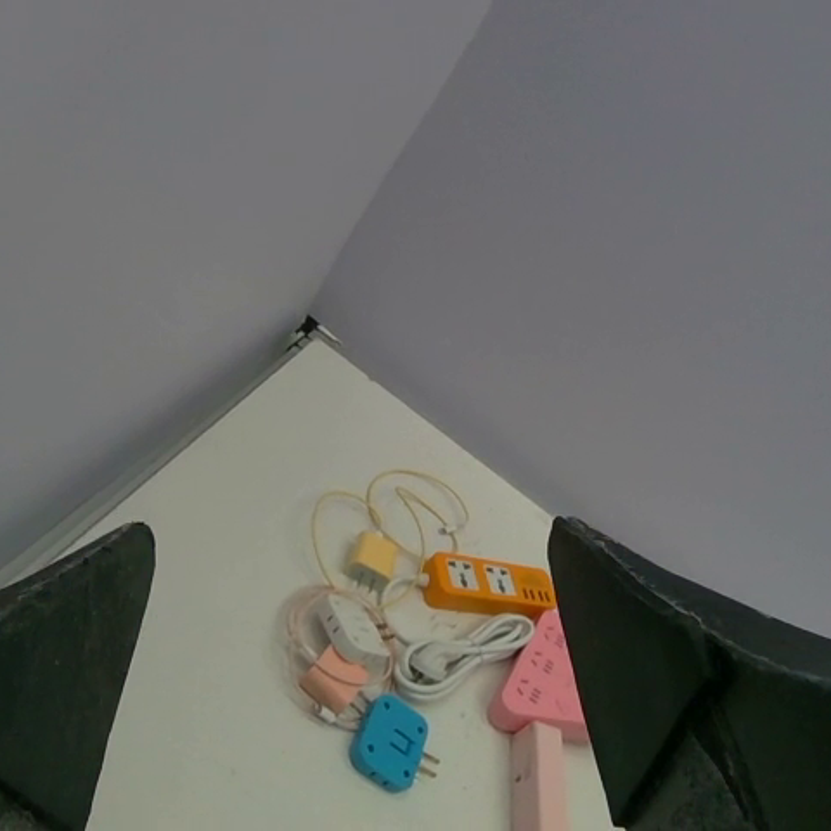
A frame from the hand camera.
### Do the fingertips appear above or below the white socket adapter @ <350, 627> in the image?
Above

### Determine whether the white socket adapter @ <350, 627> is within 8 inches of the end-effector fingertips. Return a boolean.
False

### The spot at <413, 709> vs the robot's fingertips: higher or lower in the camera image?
Lower

